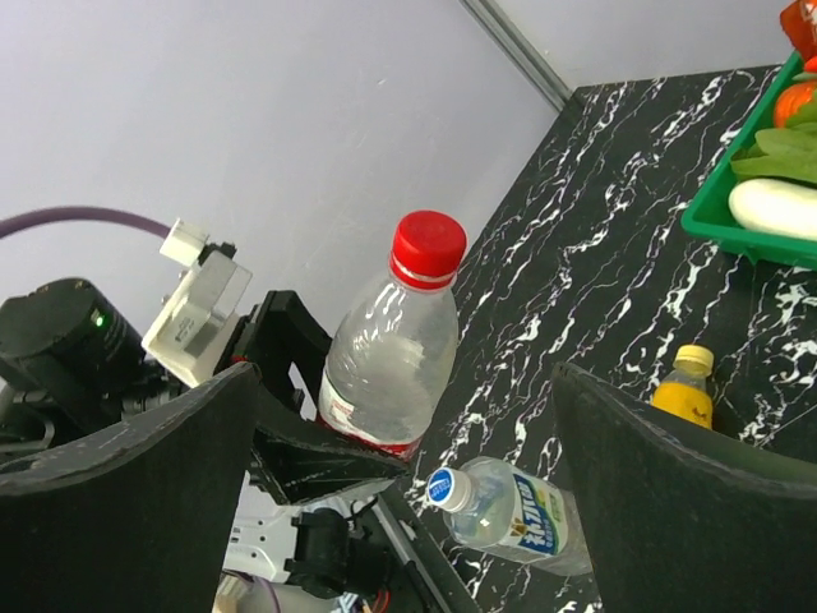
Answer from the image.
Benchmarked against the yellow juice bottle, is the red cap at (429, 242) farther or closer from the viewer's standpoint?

Closer.

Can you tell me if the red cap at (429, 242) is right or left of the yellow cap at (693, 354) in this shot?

Left.

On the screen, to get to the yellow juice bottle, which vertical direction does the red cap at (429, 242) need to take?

Down.

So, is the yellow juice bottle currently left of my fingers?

No.

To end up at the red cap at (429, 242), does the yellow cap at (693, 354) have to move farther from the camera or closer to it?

Closer.

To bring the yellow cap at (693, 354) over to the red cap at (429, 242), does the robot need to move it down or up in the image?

Up.

